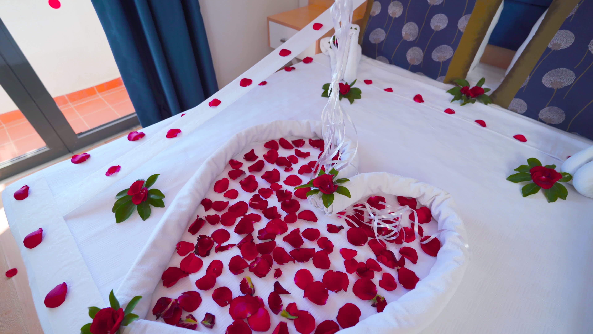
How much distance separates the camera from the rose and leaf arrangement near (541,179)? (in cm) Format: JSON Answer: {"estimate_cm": 102}
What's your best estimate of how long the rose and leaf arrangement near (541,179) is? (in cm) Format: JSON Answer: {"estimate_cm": 18}
